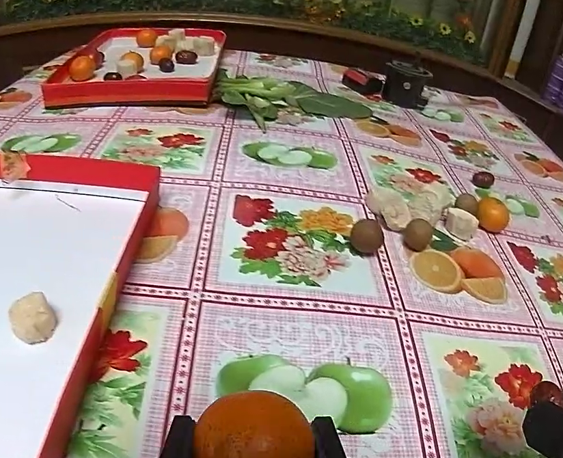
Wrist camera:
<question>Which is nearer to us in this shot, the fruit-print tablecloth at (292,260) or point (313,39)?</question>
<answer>The fruit-print tablecloth at (292,260) is nearer.</answer>
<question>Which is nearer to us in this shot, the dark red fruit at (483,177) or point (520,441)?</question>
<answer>Point (520,441) is nearer.</answer>
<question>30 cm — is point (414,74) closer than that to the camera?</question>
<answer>No</answer>
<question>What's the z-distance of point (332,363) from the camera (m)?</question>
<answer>I'd estimate 0.209 m.</answer>
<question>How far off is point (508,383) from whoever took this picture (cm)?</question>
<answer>21.7 cm.</answer>
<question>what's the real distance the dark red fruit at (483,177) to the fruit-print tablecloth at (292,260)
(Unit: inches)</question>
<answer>Close to 10.9 in.</answer>
